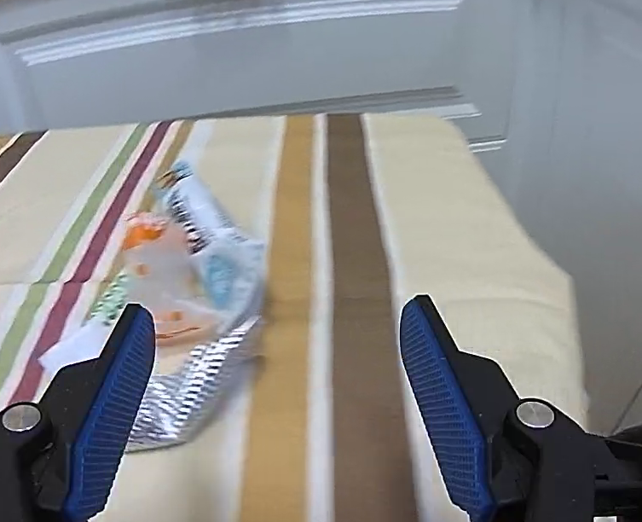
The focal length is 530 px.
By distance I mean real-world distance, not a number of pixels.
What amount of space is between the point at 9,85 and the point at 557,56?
742 millimetres

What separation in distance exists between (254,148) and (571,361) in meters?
0.257

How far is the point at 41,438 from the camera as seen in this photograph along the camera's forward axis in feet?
0.238

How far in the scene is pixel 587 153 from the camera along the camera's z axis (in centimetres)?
59.8

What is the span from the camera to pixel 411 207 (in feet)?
0.976

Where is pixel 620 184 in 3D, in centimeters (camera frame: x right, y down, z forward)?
(35.7, -7.7, 54.4)

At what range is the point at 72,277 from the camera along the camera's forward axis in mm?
262

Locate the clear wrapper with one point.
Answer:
(176, 285)

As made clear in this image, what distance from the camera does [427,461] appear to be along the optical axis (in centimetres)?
17.5

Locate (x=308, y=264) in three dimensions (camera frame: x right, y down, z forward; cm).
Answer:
(-0.6, 0.2, 26.3)

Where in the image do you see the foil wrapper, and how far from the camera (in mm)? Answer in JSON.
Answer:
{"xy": [197, 391], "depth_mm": 184}

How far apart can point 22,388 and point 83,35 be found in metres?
0.521

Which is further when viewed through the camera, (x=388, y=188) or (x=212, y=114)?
(x=212, y=114)

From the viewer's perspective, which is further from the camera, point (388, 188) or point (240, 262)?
point (388, 188)

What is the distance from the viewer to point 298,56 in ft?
2.046

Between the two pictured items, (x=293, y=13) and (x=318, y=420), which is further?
(x=293, y=13)

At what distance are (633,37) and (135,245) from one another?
535 millimetres

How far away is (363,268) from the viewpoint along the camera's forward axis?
0.847 ft

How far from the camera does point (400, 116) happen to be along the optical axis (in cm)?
39.9
